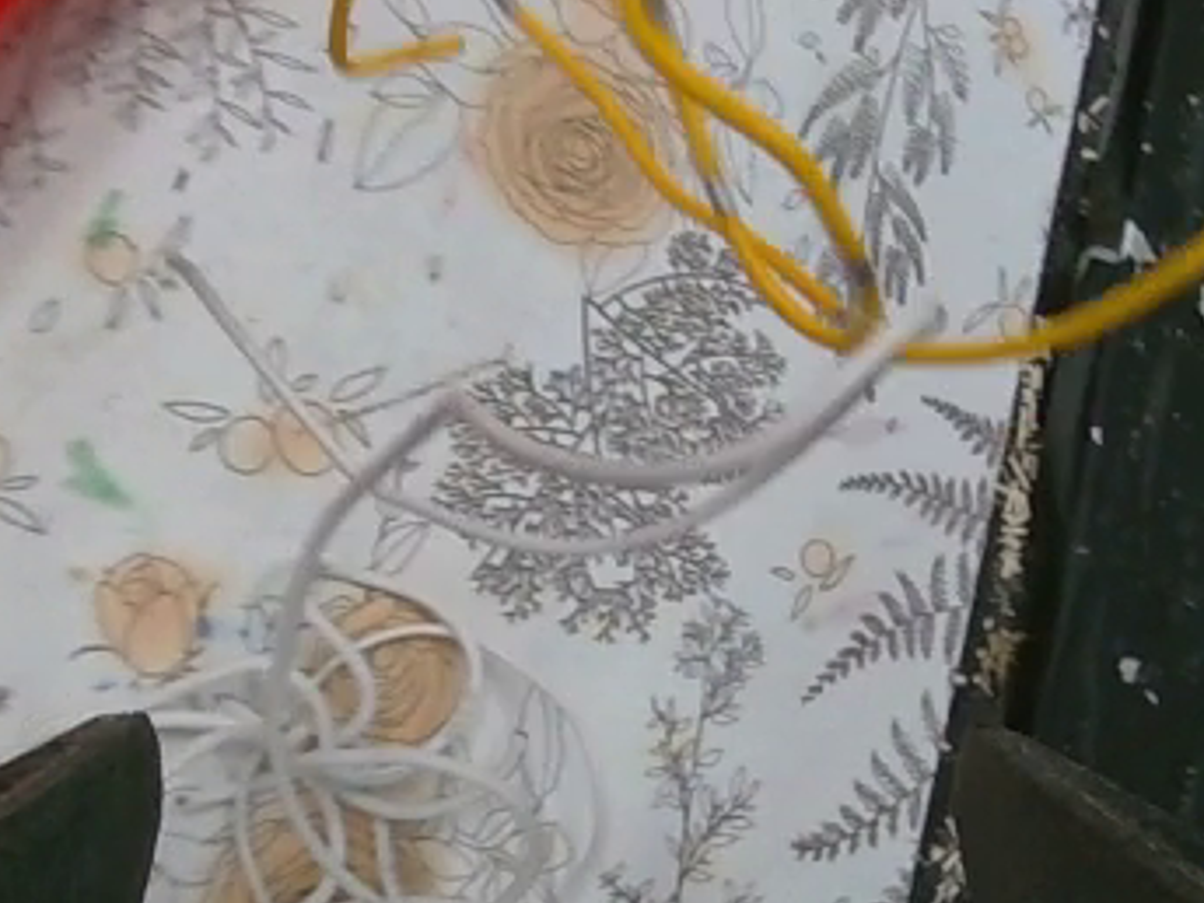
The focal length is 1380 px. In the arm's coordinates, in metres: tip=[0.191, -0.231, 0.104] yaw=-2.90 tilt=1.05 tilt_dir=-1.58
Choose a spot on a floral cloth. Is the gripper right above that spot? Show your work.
Floral cloth: pixel (880, 61)
Where the gripper would land: (353, 758)
Error right in the picture ≈ 0.107 m
Error up in the picture ≈ 0.145 m
Picture right, in the arm's axes = (cos(yaw), sin(yaw)) = (cos(-2.90), sin(-2.90)) = (-0.971, -0.239)
Picture up, in the arm's axes = (-sin(yaw), cos(yaw)) = (0.239, -0.971)
Move = error right × picture right + error up × picture up = 0.107 × (-0.971, -0.239) + 0.145 × (0.239, -0.971) = (-0.069, -0.166) m
Goal = tip + move = (0.191, -0.231) + (-0.069, -0.166) = (0.122, -0.397) m
Length of the move = √((-0.069)² + (-0.166)²) = 0.180 m
Lined up (within 0.02 m)? 0.180 ≥ 0.02, so no
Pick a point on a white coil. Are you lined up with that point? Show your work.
White coil: pixel (372, 862)
Where the gripper would land: (353, 758)
Error right in the picture ≈ 0.003 m
Error up in the picture ≈ -0.017 m
Picture right, in the arm's axes = (cos(yaw), sin(yaw)) = (cos(-2.90), sin(-2.90)) = (-0.971, -0.239)
Picture up, in the arm's axes = (-sin(yaw), cos(yaw)) = (0.239, -0.971)
Move = error right × picture right + error up × picture up = 0.003 × (-0.971, -0.239) + (-0.017) × (0.239, -0.971) = (-0.007, 0.016) m
Goal = tip + move = (0.191, -0.231) + (-0.007, 0.016) = (0.184, -0.215) m
Length of the move = √((-0.007)² + 0.016²) = 0.017 m
Lined up (within 0.02 m)? 0.017 < 0.02, so yes
